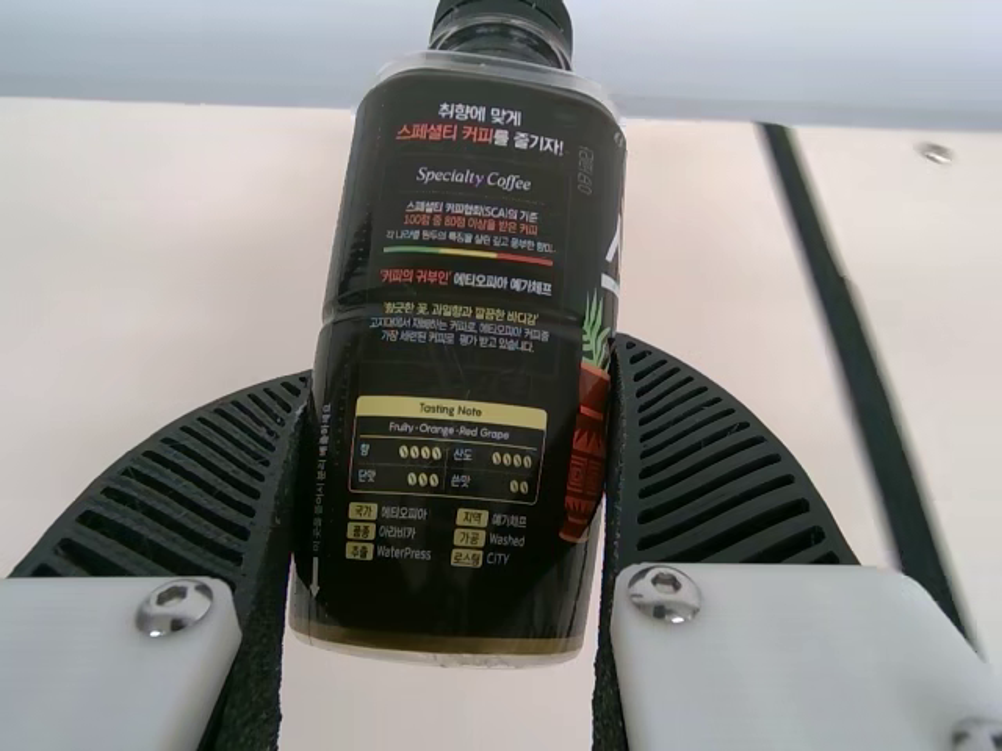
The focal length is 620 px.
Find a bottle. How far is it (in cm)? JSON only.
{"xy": [454, 445], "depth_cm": 9.7}
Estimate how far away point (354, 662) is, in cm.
20.4
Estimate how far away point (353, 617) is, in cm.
9.5
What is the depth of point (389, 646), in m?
0.094
